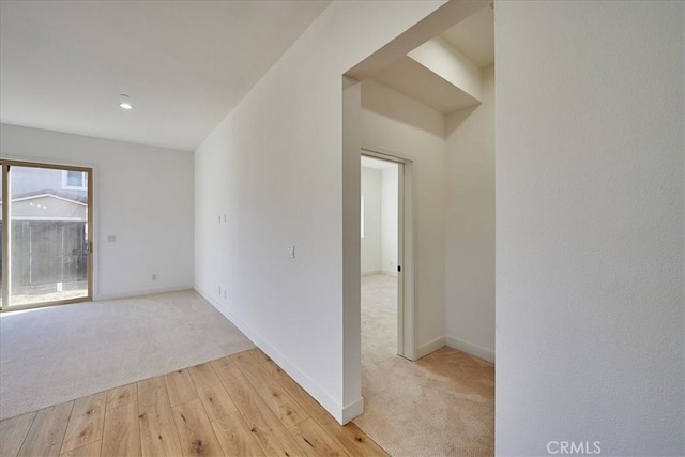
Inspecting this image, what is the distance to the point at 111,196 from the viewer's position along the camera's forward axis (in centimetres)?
492

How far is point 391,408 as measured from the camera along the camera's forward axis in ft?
6.59

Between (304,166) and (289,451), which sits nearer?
(289,451)

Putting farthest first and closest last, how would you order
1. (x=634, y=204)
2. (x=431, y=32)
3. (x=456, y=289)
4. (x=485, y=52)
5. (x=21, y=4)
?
(x=456, y=289) → (x=485, y=52) → (x=21, y=4) → (x=431, y=32) → (x=634, y=204)

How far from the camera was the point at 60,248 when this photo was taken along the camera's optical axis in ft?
15.1

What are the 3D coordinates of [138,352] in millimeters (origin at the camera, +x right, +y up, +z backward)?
(-2106, -1282, -2879)

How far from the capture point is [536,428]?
1010 millimetres

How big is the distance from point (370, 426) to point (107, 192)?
5615 mm

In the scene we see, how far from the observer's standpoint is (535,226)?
3.34ft

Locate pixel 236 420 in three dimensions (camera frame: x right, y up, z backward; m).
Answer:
(-0.72, -1.30, -1.88)

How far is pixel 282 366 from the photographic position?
2.55 metres

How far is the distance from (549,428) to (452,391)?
1397mm

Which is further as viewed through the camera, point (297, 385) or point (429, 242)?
point (429, 242)

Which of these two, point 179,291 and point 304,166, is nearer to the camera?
point 304,166

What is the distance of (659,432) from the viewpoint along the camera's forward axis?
0.77 meters

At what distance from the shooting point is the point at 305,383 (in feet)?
7.25

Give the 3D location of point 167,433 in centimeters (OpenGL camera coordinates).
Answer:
(-110, -130, -176)

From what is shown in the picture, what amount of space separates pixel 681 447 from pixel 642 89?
3.23ft

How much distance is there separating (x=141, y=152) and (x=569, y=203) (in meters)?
6.34

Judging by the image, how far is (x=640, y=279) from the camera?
31.7 inches

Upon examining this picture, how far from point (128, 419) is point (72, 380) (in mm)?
956

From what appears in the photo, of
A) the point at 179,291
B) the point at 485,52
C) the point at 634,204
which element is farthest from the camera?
the point at 179,291

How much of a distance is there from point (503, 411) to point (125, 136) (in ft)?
20.0
